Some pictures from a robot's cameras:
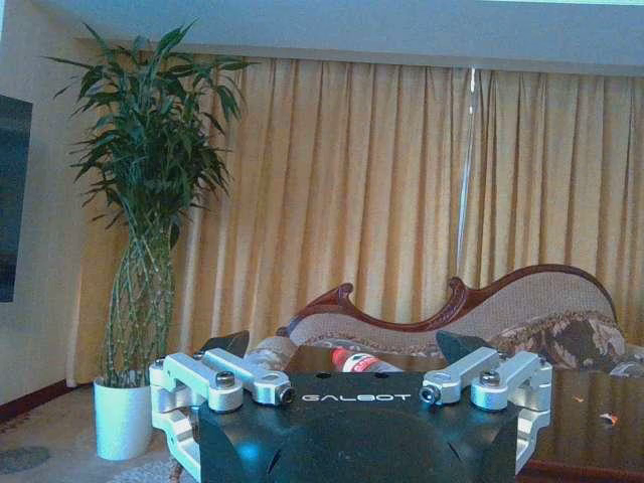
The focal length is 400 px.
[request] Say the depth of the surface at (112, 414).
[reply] 1.82 m
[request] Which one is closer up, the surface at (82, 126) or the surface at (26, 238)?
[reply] The surface at (26, 238)
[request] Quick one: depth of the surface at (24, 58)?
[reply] 2.07 m
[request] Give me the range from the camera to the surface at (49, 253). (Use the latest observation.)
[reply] 2.34 m
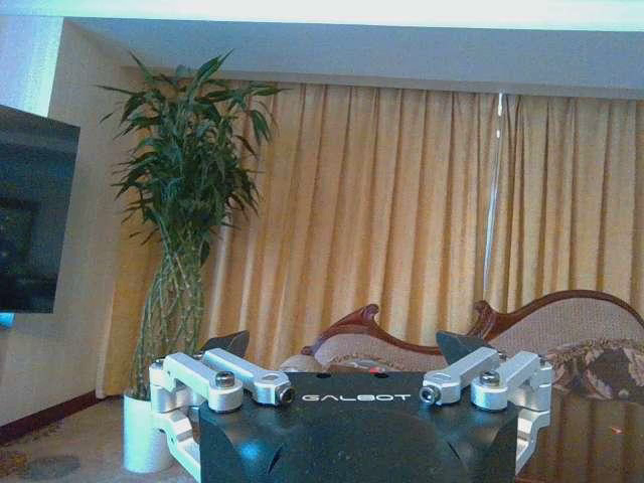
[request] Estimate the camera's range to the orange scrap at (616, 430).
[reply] 0.64 m
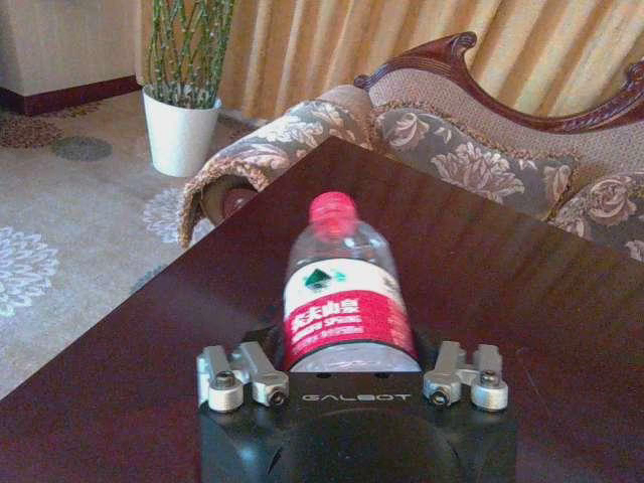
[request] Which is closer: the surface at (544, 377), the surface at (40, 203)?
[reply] The surface at (544, 377)
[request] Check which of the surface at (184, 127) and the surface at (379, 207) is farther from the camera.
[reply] The surface at (184, 127)
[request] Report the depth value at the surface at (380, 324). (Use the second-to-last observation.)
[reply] 2.53 m
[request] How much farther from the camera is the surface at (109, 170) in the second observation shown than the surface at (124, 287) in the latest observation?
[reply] 1.31 m
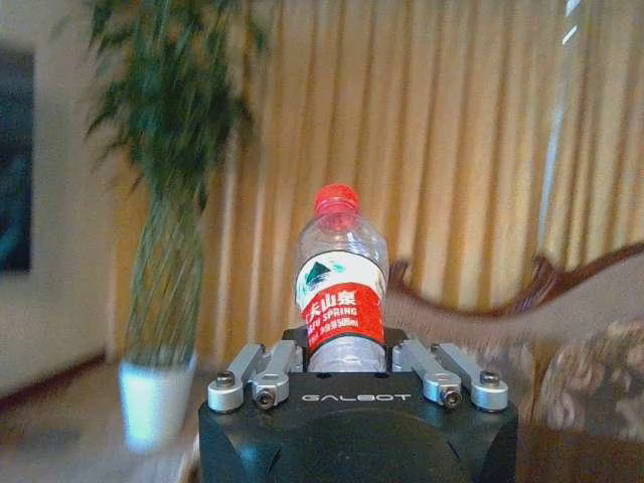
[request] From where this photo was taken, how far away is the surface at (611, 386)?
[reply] 1.13 m
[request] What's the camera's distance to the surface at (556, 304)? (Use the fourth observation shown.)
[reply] 1.42 m
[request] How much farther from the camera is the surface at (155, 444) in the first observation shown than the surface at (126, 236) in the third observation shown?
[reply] 0.54 m
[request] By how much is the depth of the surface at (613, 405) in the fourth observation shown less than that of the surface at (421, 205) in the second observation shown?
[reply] 1.47 m
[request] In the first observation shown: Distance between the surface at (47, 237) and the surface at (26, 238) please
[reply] 0.14 m
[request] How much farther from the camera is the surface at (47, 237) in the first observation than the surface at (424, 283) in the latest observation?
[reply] 0.37 m
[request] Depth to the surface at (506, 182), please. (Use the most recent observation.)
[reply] 1.84 m
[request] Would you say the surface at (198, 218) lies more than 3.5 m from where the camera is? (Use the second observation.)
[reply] No
